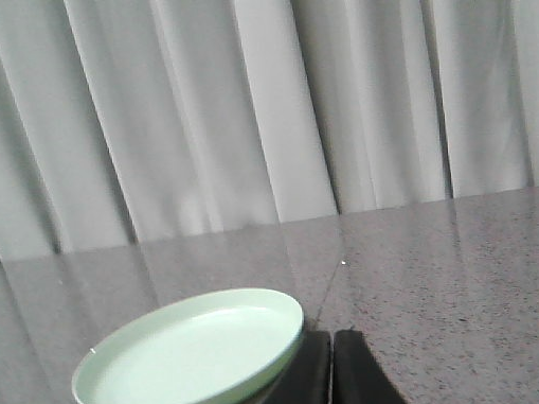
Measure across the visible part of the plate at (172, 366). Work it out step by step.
Real span ≈ 18.0 cm
Opposite edges: (77, 403), (303, 316)
Span in the image = √((303 - 77)² + (403 - 316)²) = 242 px
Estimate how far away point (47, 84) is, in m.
0.768
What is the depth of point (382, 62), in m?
0.731
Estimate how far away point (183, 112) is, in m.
0.771
